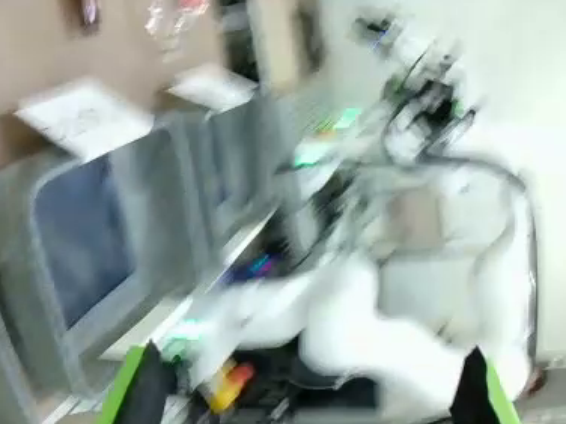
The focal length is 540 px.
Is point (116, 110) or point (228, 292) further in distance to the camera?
point (228, 292)

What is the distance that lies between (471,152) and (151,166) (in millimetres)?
523

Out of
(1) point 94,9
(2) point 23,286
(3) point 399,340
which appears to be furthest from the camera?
(3) point 399,340

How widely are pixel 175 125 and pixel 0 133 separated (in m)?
0.227

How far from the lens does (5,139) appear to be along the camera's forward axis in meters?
0.463

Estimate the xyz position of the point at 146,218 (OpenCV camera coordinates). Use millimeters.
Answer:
(-172, 7, 671)

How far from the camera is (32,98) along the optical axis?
1.618ft

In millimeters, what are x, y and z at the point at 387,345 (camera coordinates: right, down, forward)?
(171, 216, 854)

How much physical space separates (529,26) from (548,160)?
2.514ft

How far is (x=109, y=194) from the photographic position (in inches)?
24.45

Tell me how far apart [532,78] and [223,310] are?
2459 millimetres

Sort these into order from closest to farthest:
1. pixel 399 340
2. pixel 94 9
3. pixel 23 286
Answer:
pixel 23 286
pixel 94 9
pixel 399 340

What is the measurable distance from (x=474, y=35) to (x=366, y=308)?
2.286 m

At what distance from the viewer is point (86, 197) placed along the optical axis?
22.84 inches

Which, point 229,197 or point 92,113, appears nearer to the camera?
point 92,113

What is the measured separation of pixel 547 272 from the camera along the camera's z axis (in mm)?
3107

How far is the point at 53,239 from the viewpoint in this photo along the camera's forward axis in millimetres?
520

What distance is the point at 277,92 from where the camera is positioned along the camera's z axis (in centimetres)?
177.8

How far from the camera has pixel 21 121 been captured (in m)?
0.484

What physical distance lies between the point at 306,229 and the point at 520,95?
163.8 centimetres

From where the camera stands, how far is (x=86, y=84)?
568 mm

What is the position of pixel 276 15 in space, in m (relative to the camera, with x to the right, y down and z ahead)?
(-0.024, -0.703, 1.858)

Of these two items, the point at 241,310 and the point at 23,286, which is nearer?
the point at 23,286
